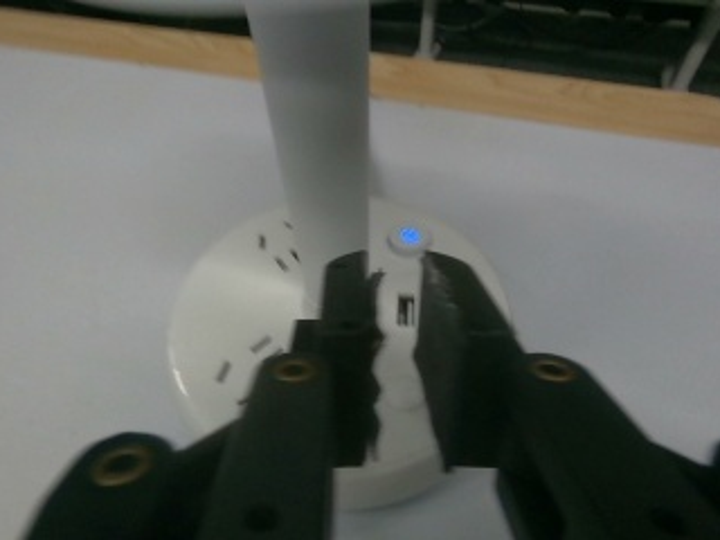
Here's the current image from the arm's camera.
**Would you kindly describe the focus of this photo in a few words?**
Soft and somewhat blurry

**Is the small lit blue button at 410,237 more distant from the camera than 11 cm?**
Yes

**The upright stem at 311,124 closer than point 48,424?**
Yes

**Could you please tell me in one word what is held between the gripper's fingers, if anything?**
Nothing

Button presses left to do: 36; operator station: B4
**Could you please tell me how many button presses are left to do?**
There are 36 button presses left to do.

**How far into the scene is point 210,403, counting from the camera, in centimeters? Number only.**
14.4

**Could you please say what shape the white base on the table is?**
The white base is round, like a disc.

